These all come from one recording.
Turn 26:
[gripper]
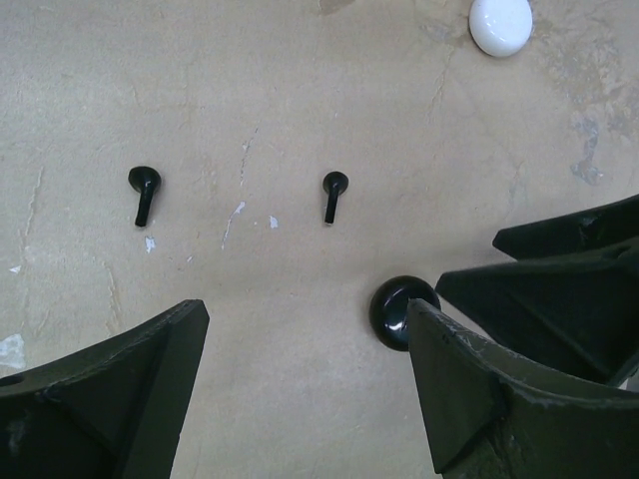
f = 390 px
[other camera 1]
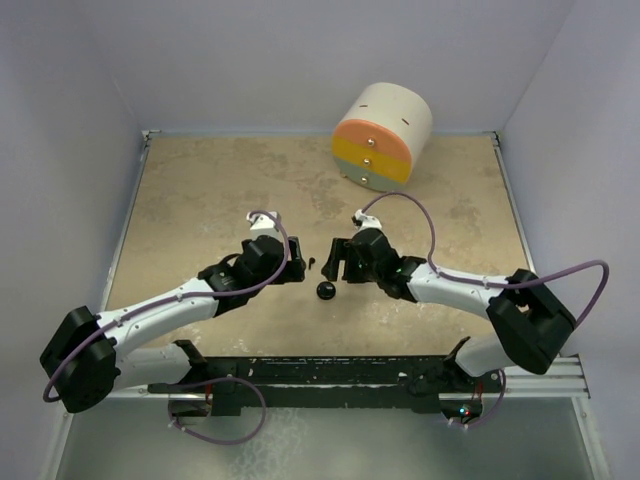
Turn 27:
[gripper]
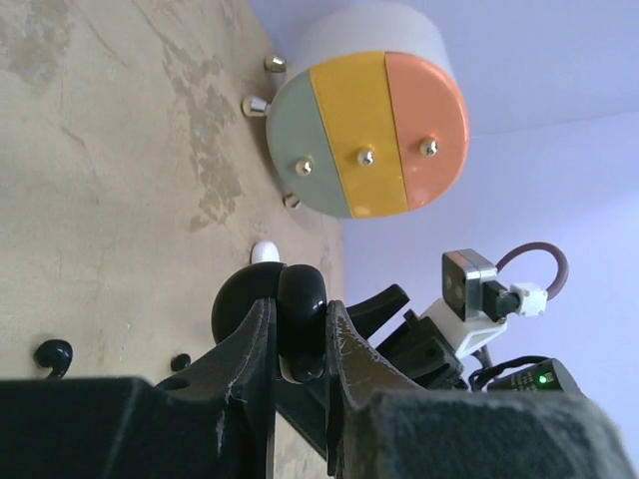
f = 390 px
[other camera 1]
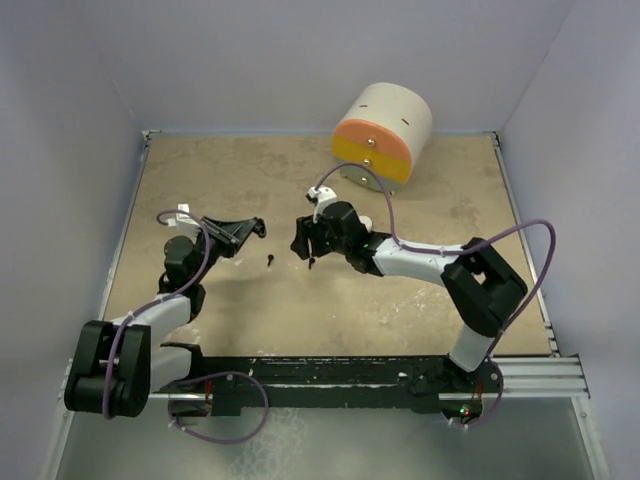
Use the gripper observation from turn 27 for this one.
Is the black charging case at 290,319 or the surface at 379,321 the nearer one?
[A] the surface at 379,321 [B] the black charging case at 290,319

[B] the black charging case at 290,319

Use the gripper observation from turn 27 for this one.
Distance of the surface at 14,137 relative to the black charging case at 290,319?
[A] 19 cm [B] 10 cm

[A] 19 cm

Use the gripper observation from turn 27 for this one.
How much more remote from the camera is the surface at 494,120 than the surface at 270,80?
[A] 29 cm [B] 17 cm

[A] 29 cm

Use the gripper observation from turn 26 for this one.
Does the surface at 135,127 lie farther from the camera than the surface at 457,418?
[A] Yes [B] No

[A] Yes

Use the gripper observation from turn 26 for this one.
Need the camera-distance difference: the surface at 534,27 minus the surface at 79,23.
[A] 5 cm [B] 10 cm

[B] 10 cm

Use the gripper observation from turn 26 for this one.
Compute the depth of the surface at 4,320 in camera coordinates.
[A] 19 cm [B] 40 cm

[A] 19 cm

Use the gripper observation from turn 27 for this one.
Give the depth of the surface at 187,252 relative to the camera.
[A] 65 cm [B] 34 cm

[B] 34 cm

